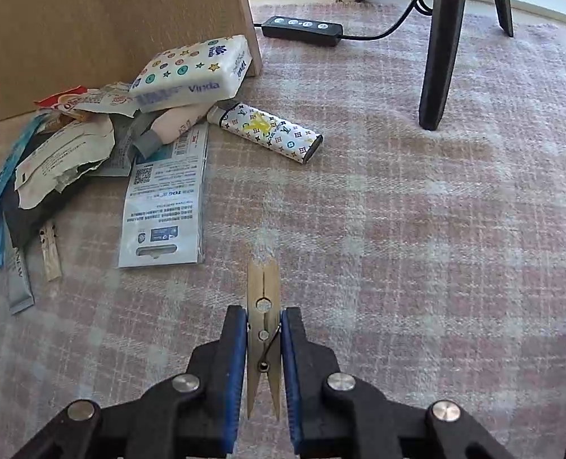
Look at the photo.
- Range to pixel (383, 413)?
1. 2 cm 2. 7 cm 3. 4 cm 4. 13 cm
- 2. 7 cm
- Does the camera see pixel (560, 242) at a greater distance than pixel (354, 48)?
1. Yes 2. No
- 2. No
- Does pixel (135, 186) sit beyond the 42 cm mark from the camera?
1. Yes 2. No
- 2. No
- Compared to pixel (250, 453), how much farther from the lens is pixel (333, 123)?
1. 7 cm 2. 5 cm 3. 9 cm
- 1. 7 cm
